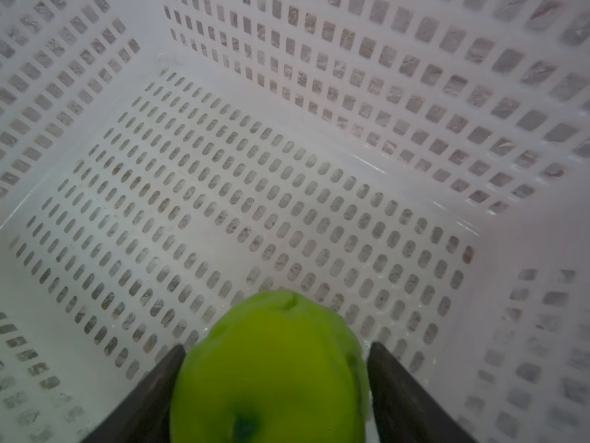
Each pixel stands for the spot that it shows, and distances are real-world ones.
The vector from point (389, 39) to point (463, 230) has a length of 4.3 inches.
Of point (395, 278) and point (151, 81), the one in front from the camera's view is point (395, 278).
Going straight from point (409, 207) to point (220, 60) covers 6.8 inches.
